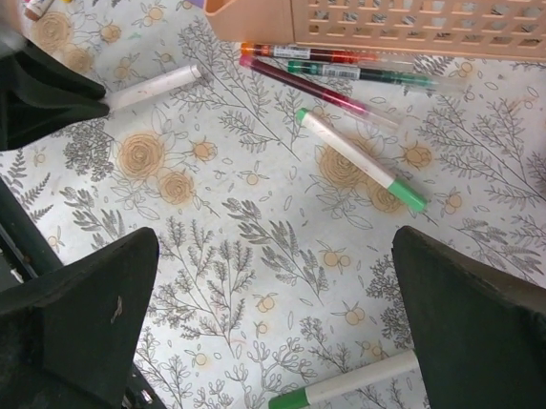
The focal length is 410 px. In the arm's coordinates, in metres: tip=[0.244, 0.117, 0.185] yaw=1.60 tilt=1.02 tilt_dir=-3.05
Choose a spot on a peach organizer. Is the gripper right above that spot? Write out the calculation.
Peach organizer: pixel (530, 6)
Going straight down, the gripper lands at: (300, 240)
Offset right in the picture ≈ 0.149 m
Offset up in the picture ≈ 0.144 m
Picture right, in the arm's axes = (cos(yaw), sin(yaw)) = (cos(1.60), sin(1.60)) = (-0.029, 1.000)
Picture up, in the arm's axes = (-sin(yaw), cos(yaw)) = (-1.000, -0.029)
Move = offset right × picture right + offset up × picture up = 0.149 × (-0.029, 1.000) + 0.144 × (-1.000, -0.029) = (-0.148, 0.145) m
New position = tip + move = (0.244, 0.117) + (-0.148, 0.145) = (0.096, 0.262) m
Length of the move = √((-0.148)² + 0.145²) = 0.207 m
Lined up (within 0.02 m)? 0.207 ≥ 0.02, so no
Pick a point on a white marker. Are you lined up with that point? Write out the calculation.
White marker: pixel (325, 132)
Going straight down, the gripper lands at: (300, 240)
Offset right in the picture ≈ 0.020 m
Offset up in the picture ≈ 0.084 m
Picture right, in the arm's axes = (cos(yaw), sin(yaw)) = (cos(1.60), sin(1.60)) = (-0.029, 1.000)
Picture up, in the arm's axes = (-sin(yaw), cos(yaw)) = (-1.000, -0.029)
Move = offset right × picture right + offset up × picture up = 0.020 × (-0.029, 1.000) + 0.084 × (-1.000, -0.029) = (-0.085, 0.018) m
New position = tip + move = (0.244, 0.117) + (-0.085, 0.018) = (0.159, 0.135) m
Length of the move = √((-0.085)² + 0.018²) = 0.087 m
Lined up (within 0.02 m)? 0.087 ≥ 0.02, so no
